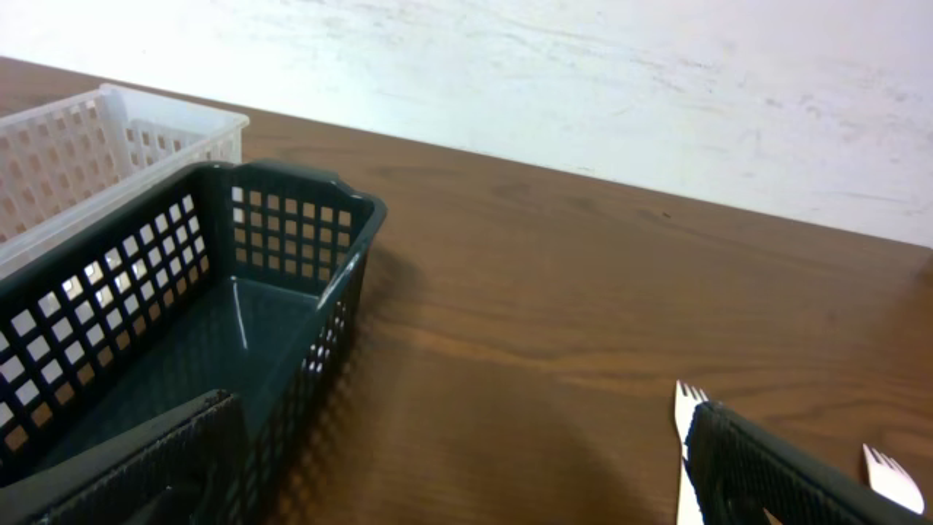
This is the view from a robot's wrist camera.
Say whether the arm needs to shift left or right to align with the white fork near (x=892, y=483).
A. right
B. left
A. right
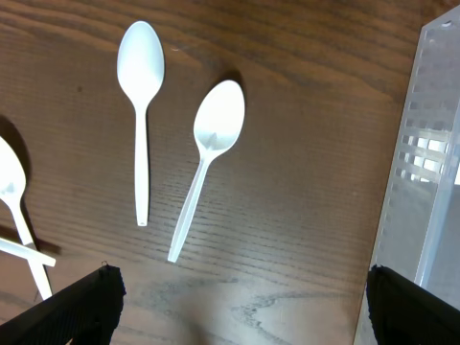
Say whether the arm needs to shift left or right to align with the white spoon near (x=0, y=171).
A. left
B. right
A. left
